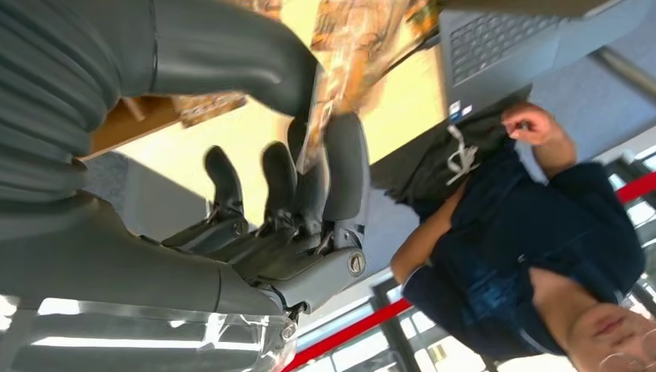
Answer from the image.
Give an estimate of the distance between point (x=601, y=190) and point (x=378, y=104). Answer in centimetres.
56.6 centimeters

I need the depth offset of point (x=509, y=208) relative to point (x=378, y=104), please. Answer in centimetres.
23.7 centimeters

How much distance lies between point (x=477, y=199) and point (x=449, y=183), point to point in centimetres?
9.0 centimeters

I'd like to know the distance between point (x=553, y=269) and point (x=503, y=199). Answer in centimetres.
17.4 centimeters

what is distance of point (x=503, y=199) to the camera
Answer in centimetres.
78.6 centimeters

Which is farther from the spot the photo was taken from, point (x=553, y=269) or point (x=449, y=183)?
point (x=449, y=183)

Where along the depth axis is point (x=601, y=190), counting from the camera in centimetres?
74.2 centimeters

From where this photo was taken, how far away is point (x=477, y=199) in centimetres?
80.2 centimeters

